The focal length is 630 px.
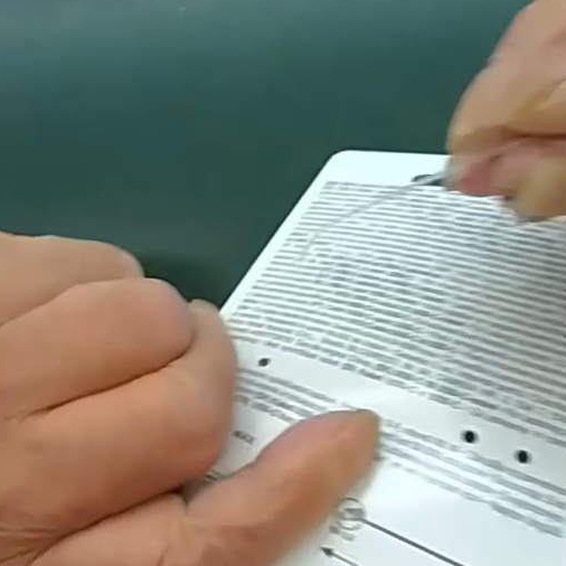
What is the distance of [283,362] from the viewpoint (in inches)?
6.43

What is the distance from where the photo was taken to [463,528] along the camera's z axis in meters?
0.133

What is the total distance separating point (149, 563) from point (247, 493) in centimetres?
2.2

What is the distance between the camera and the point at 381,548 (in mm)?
133

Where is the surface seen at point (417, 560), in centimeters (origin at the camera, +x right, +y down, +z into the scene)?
(2.6, 5.4, 13.1)

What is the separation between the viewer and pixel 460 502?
135mm

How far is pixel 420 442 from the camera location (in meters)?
0.143

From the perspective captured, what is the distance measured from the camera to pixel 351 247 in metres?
0.189

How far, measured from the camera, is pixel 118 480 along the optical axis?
0.121 meters

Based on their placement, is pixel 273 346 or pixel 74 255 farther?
pixel 273 346

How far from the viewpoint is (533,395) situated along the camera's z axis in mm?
146

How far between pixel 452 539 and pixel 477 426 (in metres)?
0.024

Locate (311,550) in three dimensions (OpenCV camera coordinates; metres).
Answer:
(0.005, 0.054, 0.135)

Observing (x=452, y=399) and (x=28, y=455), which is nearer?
(x=28, y=455)

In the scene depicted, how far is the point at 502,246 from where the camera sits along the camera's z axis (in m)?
0.175

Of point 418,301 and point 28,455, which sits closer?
point 28,455

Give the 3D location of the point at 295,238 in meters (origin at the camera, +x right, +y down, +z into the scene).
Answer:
(0.004, -0.015, 0.199)

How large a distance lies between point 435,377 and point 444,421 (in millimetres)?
11

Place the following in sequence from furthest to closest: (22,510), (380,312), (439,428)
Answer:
1. (380,312)
2. (439,428)
3. (22,510)

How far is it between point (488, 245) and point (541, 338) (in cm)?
3.3

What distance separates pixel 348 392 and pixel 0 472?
0.077 m

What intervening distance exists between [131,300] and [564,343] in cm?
9.9

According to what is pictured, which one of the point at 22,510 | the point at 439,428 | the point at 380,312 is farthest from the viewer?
the point at 380,312
